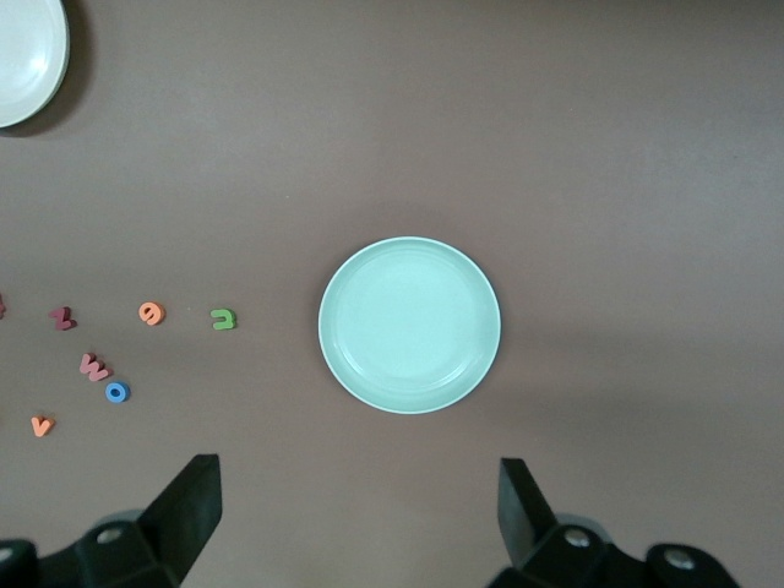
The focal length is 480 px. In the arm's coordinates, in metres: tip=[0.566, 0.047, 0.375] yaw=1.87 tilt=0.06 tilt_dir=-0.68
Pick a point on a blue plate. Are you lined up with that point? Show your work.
Blue plate: pixel (409, 315)
Going straight down, the gripper lands at: (399, 299)
Offset right in the image ≈ 0.011 m
Offset up in the image ≈ -0.018 m
Image right, in the arm's axes = (cos(yaw), sin(yaw)) = (cos(1.87), sin(1.87)) = (-0.295, 0.956)
Image up, in the arm's axes = (-sin(yaw), cos(yaw)) = (-0.956, -0.295)
Move = offset right × image right + offset up × image up = 0.011 × (-0.295, 0.956) + (-0.018) × (-0.956, -0.295) = (0.014, 0.016) m
Goal = tip + move = (0.566, 0.047) + (0.014, 0.016) = (0.580, 0.063) m
Length of the move = √(0.014² + 0.016²) = 0.021 m
Lined up (within 0.02 m)? 0.021 ≥ 0.02, so no
